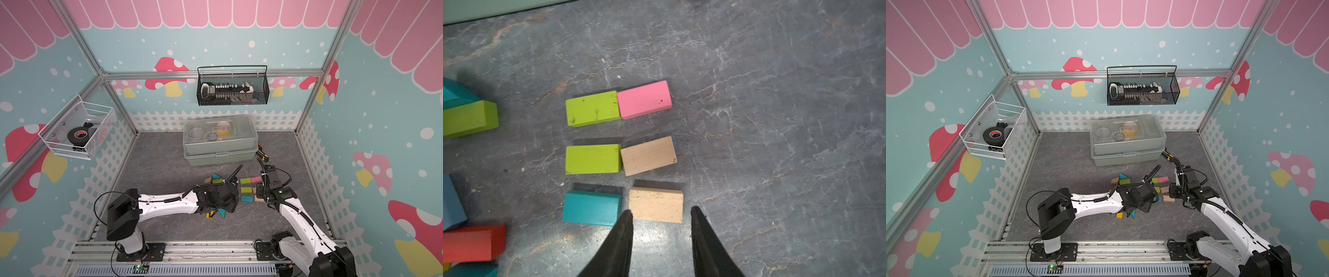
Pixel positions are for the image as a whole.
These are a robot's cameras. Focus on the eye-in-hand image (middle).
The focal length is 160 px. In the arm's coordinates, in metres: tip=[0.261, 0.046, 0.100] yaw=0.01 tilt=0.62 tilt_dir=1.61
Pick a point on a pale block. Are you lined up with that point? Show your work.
Pale block: pixel (656, 204)
Going straight down, the gripper lands at: (663, 194)
Error right in the image ≈ -0.008 m
Error up in the image ≈ -0.010 m
Image right, in the arm's axes = (cos(yaw), sin(yaw)) = (cos(0.01), sin(0.01)) = (1.000, 0.010)
Image up, in the arm's axes = (-sin(yaw), cos(yaw)) = (-0.010, 1.000)
Move = error right × image right + error up × image up = -0.008 × (1.000, 0.010) + (-0.010) × (-0.010, 1.000) = (-0.008, -0.010) m
Goal = tip + move = (0.261, 0.046) + (-0.008, -0.010) = (0.253, 0.036) m
Distance to move = √((-0.008)² + (-0.010)²) = 0.013 m
Lined up (within 0.02 m)? 0.013 < 0.02, so yes
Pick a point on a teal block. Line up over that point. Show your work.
Teal block: pixel (591, 208)
Going straight down, the gripper lands at: (663, 194)
Error right in the image ≈ -0.079 m
Error up in the image ≈ -0.015 m
Image right, in the arm's axes = (cos(yaw), sin(yaw)) = (cos(0.01), sin(0.01)) = (1.000, 0.010)
Image up, in the arm's axes = (-sin(yaw), cos(yaw)) = (-0.010, 1.000)
Move = error right × image right + error up × image up = -0.079 × (1.000, 0.010) + (-0.015) × (-0.010, 1.000) = (-0.079, -0.016) m
Goal = tip + move = (0.261, 0.046) + (-0.079, -0.016) = (0.182, 0.030) m
Distance to move = √((-0.079)² + (-0.016)²) = 0.081 m
Lined up before the move (within 0.02 m)? 0.081 ≥ 0.02, so no
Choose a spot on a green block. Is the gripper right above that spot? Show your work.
Green block: pixel (592, 108)
Going straight down, the gripper lands at: (663, 194)
Error right in the image ≈ -0.082 m
Error up in the image ≈ 0.090 m
Image right, in the arm's axes = (cos(yaw), sin(yaw)) = (cos(0.01), sin(0.01)) = (1.000, 0.010)
Image up, in the arm's axes = (-sin(yaw), cos(yaw)) = (-0.010, 1.000)
Move = error right × image right + error up × image up = -0.082 × (1.000, 0.010) + 0.090 × (-0.010, 1.000) = (-0.083, 0.089) m
Goal = tip + move = (0.261, 0.046) + (-0.083, 0.089) = (0.178, 0.135) m
Distance to move = √((-0.083)² + 0.089²) = 0.122 m
Lined up (within 0.02 m)? 0.122 ≥ 0.02, so no
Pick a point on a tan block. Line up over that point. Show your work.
Tan block: pixel (649, 155)
Going straight down, the gripper lands at: (663, 194)
Error right in the image ≈ -0.016 m
Error up in the image ≈ 0.040 m
Image right, in the arm's axes = (cos(yaw), sin(yaw)) = (cos(0.01), sin(0.01)) = (1.000, 0.010)
Image up, in the arm's axes = (-sin(yaw), cos(yaw)) = (-0.010, 1.000)
Move = error right × image right + error up × image up = -0.016 × (1.000, 0.010) + 0.040 × (-0.010, 1.000) = (-0.016, 0.040) m
Goal = tip + move = (0.261, 0.046) + (-0.016, 0.040) = (0.245, 0.086) m
Distance to move = √((-0.016)² + 0.040²) = 0.043 m
Lined up before the move (within 0.02 m)? 0.043 ≥ 0.02, so no
